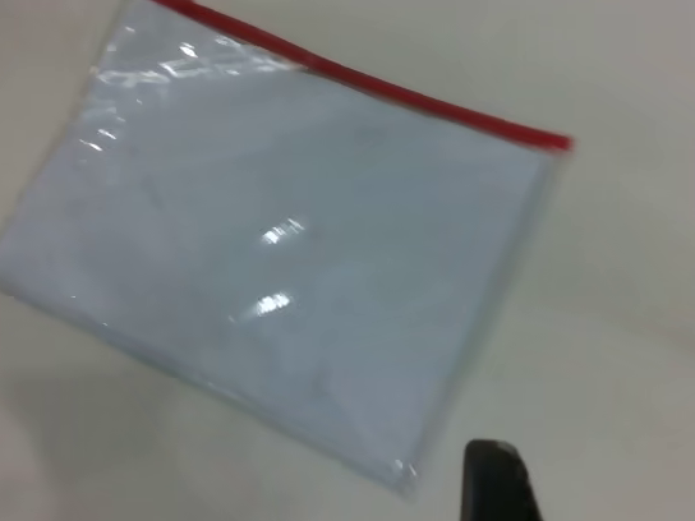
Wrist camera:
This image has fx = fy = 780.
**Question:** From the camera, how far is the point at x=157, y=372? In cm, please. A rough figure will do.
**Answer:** Approx. 45 cm

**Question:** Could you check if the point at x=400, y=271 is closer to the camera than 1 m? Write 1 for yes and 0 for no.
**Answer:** 1

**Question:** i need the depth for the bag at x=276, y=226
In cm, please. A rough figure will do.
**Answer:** Approx. 48 cm

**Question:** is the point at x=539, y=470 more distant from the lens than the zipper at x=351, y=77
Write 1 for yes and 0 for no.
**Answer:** 0

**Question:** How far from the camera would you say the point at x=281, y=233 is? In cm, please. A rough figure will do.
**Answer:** Approx. 48 cm

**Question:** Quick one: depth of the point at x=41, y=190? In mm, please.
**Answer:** Approx. 507 mm

